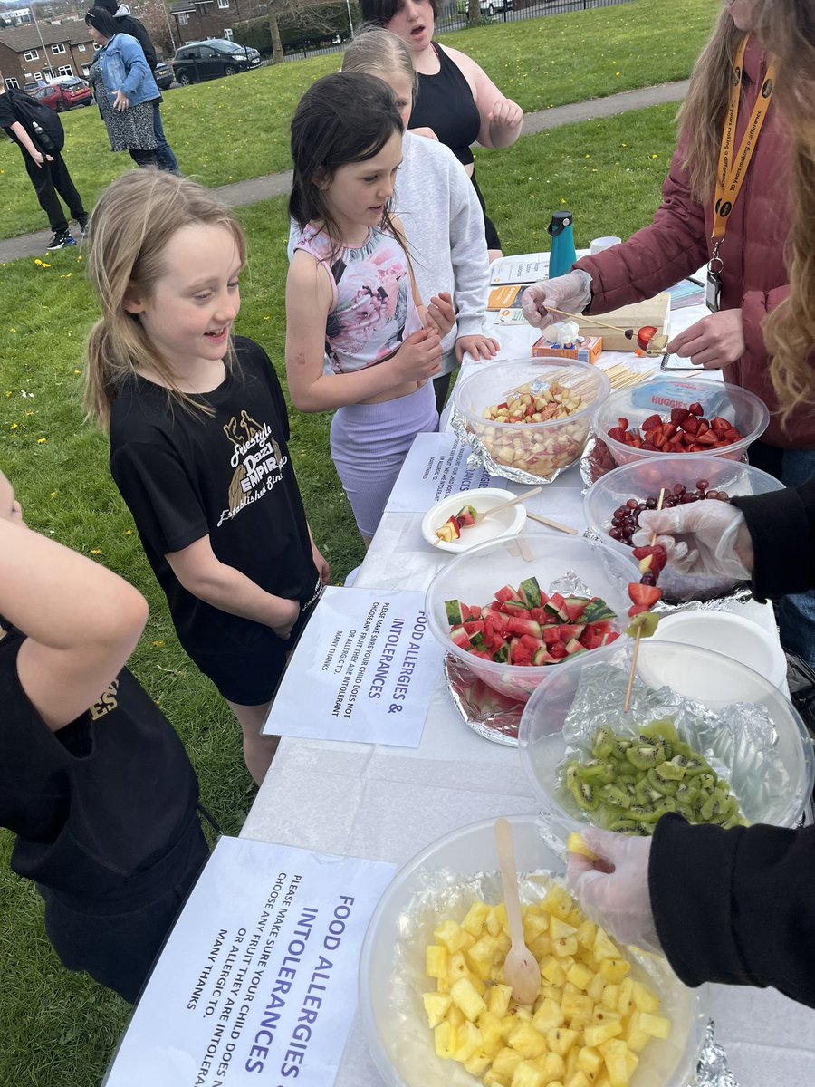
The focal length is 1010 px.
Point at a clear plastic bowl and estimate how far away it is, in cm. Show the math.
Position in the image: (512, 572)
Edges: (431, 629), (625, 556)
Size in the image = √((625 - 431)² + (629 - 556)²) = 207 px
True size ≈ 27.2 cm
Depth = focal length × true size / size in the image = 1010 × 27.2 / 207 = 132.7 cm
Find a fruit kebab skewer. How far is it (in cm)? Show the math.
Position in the image: (645, 598)
Edges: (625, 711), (662, 489)
Size in the image = √((662 - 625)² + (711 - 489)²) = 225 px
True size ≈ 25.2 cm
Depth = focal length × true size / size in the image = 1010 × 25.2 / 225 = 113.1 cm
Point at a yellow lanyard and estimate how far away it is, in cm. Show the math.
Position in the image: (745, 150)
Edges: (713, 259), (748, 34)
Size in the image = √((748 - 713)² + (259 - 34)²) = 228 px
True size ≈ 32.6 cm
Depth = focal length × true size / size in the image = 1010 × 32.6 / 228 = 144.4 cm
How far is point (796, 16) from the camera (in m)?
0.93
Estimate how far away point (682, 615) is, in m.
1.23
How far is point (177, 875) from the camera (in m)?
1.21
